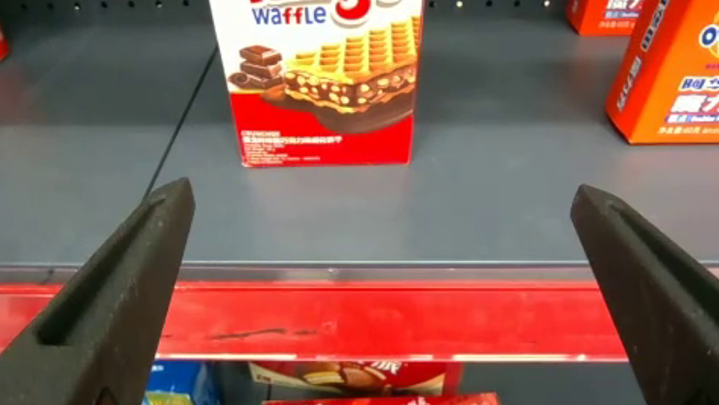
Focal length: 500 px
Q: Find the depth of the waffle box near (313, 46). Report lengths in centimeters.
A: 25.0 centimeters.
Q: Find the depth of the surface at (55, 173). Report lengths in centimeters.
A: 28.9 centimeters.
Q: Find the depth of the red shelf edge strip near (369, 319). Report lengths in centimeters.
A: 23.9 centimeters.
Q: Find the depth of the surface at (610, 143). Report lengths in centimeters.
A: 30.8 centimeters.
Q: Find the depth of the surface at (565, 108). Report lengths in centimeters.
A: 34.0 centimeters.
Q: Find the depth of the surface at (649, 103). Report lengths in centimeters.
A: 28.5 centimeters.
